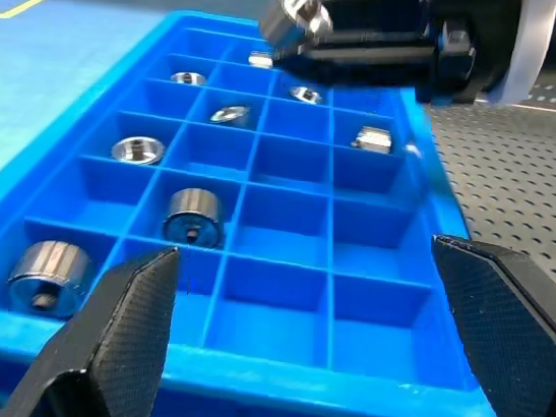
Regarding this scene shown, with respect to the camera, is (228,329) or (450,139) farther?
(450,139)

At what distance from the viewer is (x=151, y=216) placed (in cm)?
22.2

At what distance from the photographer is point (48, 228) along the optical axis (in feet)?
0.611

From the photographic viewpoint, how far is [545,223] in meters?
0.309

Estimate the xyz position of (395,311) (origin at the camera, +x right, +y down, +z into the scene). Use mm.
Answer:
(60, 53, 206)

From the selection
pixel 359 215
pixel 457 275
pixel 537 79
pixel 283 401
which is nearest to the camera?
pixel 457 275

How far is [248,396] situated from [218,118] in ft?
0.732

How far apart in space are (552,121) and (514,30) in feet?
1.104

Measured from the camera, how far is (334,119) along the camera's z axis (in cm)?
32.1

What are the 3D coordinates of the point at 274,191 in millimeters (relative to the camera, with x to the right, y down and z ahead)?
(-2, -10, 233)

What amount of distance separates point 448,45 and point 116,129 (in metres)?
0.208

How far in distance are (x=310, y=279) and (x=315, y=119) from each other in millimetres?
163

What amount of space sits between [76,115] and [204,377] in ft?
0.579

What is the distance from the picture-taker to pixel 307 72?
0.190 meters

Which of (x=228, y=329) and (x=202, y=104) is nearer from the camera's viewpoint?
(x=228, y=329)

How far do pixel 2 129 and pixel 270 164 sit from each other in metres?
0.210

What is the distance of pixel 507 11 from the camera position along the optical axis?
6.46 inches

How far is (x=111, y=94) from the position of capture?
0.861 ft

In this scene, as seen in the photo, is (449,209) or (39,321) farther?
(449,209)

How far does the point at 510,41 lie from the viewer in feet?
0.556

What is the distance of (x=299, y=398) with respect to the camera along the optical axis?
0.125 m

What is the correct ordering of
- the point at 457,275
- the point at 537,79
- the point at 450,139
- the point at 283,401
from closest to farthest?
the point at 457,275 → the point at 283,401 → the point at 537,79 → the point at 450,139

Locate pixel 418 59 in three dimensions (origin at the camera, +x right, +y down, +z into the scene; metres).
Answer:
(0.062, -0.065, 0.175)
